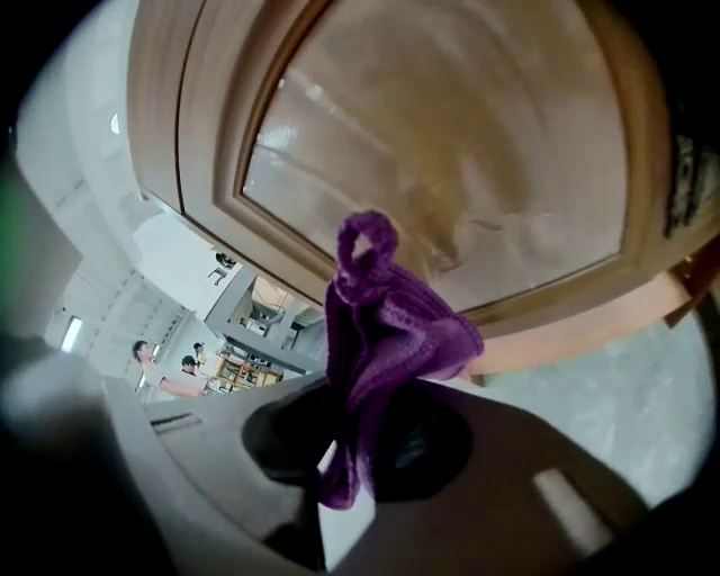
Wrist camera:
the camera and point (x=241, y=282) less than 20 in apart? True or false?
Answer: false
